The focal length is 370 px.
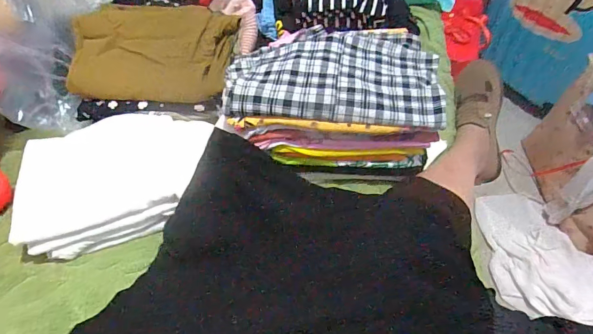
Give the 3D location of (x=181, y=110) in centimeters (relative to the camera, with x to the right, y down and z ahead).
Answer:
(-18.7, -9.1, 60.3)

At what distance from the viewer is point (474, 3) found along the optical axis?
1.148 meters

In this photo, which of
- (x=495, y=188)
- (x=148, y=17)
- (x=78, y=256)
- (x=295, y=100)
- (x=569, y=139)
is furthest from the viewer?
(x=495, y=188)

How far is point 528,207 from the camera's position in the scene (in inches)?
39.50

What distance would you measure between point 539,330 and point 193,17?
25.38 inches

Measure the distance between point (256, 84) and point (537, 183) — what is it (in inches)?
36.77

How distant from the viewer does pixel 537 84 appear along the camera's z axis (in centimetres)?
107.2

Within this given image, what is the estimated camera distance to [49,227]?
50.2 cm

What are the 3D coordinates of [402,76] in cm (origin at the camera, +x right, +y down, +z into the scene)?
(15.0, -12.7, 52.1)

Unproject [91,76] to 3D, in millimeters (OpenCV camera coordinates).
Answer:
(-331, -146, 598)

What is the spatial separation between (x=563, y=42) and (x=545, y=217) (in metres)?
0.455

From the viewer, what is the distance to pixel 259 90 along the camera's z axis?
0.487 m

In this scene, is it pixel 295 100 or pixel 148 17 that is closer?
pixel 295 100

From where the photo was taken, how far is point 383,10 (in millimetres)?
596

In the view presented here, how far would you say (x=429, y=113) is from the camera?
1.582 feet

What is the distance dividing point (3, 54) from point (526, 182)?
1.239 m

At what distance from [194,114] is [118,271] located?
26.0 cm

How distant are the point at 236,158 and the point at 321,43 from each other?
8.43 inches

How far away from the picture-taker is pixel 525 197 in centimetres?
101.6

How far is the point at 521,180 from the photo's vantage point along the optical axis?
1.075m

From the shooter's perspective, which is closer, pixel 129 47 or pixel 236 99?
pixel 236 99

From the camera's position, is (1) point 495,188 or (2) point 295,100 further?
(1) point 495,188

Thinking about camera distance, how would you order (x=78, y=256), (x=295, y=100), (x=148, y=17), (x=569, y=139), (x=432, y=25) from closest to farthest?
(x=295, y=100) → (x=78, y=256) → (x=148, y=17) → (x=432, y=25) → (x=569, y=139)
